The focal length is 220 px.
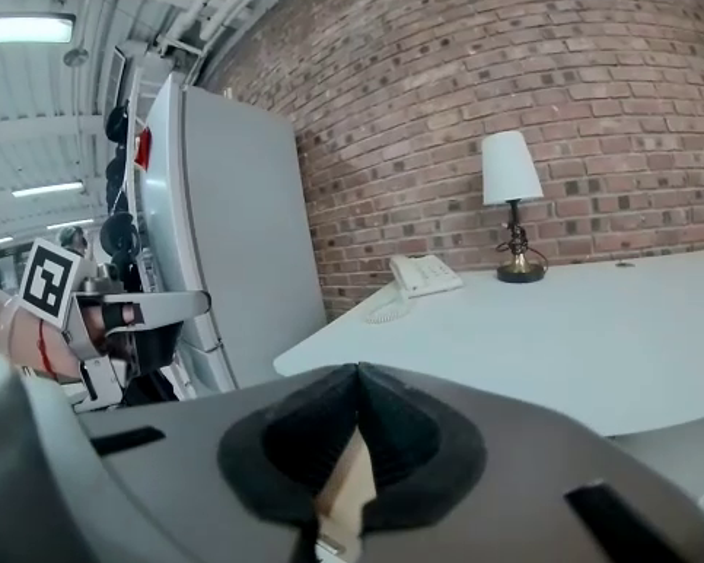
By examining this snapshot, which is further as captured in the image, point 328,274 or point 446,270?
point 328,274

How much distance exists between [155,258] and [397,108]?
105.4 centimetres

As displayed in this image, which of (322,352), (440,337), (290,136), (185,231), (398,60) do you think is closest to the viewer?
(440,337)

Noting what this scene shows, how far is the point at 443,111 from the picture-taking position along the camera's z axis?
56.4cm

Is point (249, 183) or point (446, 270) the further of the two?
point (249, 183)

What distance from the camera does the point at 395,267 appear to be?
2.132 ft

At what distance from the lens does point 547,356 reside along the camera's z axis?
0.226 meters

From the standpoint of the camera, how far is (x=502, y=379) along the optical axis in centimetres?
22.2

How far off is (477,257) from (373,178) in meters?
0.471

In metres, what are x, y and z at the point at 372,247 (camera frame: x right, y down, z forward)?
(0.081, -0.136, 0.862)

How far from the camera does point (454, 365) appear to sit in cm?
27.5

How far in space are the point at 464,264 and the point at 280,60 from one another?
4.491ft

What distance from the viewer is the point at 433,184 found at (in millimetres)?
665

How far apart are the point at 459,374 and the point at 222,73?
217.5 cm

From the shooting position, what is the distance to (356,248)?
90.5cm

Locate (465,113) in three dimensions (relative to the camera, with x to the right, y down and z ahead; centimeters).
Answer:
(36.3, -52.9, 53.1)

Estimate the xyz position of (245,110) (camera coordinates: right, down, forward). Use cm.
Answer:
(-39.6, -61.4, 61.7)

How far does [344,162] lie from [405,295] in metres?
0.610

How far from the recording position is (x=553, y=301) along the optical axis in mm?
348

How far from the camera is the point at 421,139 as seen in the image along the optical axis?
63.4 cm

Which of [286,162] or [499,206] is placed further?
[286,162]

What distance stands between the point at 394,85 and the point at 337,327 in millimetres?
840

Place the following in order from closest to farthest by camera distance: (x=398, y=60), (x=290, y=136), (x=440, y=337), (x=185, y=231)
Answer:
(x=440, y=337), (x=185, y=231), (x=398, y=60), (x=290, y=136)
